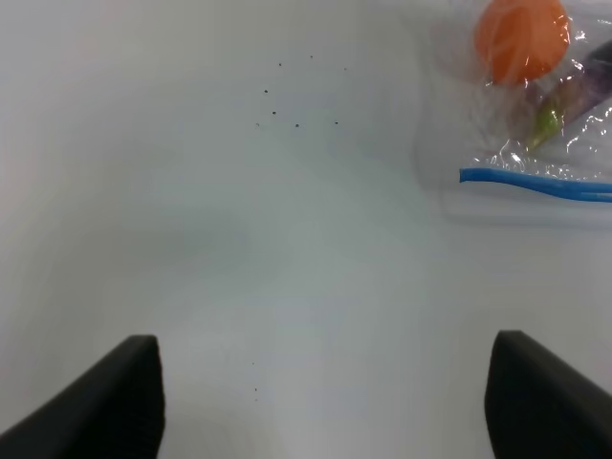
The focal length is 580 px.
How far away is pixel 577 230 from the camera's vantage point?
0.436 metres

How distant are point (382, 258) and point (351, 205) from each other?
0.152 feet

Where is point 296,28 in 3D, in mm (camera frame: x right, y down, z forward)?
(-12, -168, 479)

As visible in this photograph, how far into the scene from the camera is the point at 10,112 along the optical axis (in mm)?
435

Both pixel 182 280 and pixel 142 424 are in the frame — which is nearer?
pixel 142 424

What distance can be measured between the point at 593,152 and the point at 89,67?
1.294ft

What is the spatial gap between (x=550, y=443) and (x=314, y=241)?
0.325 metres

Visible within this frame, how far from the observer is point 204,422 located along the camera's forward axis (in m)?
0.371

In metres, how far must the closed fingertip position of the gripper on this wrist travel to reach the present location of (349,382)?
0.272

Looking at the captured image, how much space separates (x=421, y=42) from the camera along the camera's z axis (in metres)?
0.484

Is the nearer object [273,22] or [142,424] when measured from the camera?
[142,424]

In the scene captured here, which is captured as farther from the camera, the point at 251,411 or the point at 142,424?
the point at 251,411

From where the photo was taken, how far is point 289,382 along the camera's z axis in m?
0.383

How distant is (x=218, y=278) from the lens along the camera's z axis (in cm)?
40.3

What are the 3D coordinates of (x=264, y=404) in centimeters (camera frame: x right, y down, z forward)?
(-3.0, 11.1, 37.7)

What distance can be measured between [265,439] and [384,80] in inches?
11.25

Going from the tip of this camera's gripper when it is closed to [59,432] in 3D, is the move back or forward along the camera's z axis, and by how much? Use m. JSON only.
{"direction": "back", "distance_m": 0.039}

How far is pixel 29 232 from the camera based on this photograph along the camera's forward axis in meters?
0.405

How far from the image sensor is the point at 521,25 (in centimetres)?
42.9

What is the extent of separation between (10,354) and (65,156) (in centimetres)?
14.3

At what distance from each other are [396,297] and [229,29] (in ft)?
0.836

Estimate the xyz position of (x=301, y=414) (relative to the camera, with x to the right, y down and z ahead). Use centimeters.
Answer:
(-0.6, 11.7, 37.6)

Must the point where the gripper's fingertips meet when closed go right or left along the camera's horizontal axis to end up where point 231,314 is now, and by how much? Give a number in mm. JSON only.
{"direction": "left", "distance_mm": 58}

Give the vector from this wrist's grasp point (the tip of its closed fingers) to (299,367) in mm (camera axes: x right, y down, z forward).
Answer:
(-11, 59, 263)

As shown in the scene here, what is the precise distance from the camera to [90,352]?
38.1 cm
